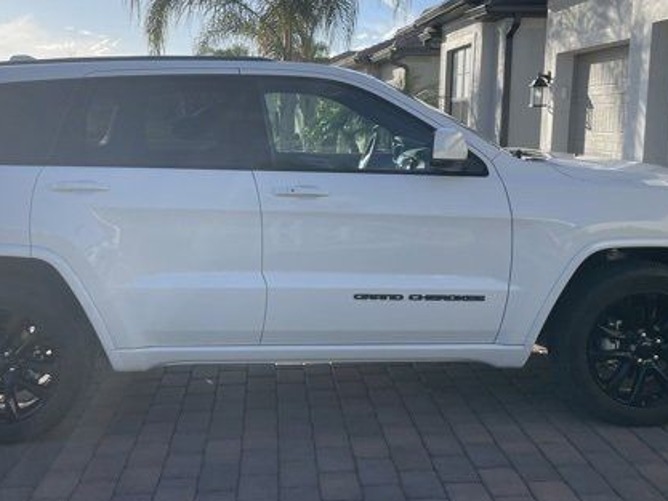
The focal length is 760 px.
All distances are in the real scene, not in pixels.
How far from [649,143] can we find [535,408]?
404 centimetres

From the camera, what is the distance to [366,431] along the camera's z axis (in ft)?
13.3

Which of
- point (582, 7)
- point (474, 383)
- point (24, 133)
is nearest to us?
point (24, 133)

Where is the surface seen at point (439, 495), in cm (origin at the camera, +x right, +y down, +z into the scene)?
(47, 108, 341)

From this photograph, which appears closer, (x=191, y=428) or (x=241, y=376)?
(x=191, y=428)

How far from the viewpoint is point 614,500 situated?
3367mm

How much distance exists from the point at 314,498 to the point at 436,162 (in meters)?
1.69

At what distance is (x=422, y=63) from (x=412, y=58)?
1.03 ft

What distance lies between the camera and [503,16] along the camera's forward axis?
38.2ft

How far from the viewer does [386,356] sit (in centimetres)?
394

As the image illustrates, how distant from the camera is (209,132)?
3819mm

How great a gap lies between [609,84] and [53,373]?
7570mm

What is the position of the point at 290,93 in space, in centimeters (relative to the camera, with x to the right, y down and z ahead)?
(-23, -83, 397)

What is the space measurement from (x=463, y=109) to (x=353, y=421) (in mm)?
10652

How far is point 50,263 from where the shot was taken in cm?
366

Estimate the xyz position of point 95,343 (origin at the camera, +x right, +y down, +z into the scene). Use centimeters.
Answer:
(-124, 48, 389)

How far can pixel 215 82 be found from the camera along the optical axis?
3.90m

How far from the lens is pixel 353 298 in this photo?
380 cm

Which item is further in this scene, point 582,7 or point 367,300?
point 582,7

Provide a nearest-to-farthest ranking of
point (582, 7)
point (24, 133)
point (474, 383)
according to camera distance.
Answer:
point (24, 133)
point (474, 383)
point (582, 7)

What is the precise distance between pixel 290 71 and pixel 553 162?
58.7 inches

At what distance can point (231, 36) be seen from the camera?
11.7m

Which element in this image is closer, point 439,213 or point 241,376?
point 439,213
